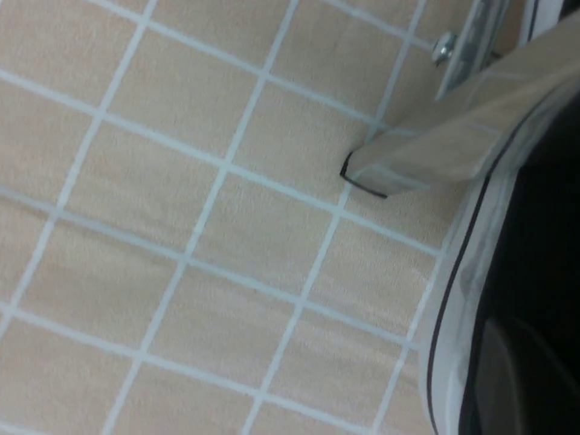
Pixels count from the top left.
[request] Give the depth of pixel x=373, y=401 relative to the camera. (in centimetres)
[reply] 21.8 centimeters
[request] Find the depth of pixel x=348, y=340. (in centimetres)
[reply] 21.6 centimeters
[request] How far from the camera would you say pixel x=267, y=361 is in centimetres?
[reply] 21.1 centimeters
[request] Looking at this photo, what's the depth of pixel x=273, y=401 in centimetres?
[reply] 21.2 centimeters
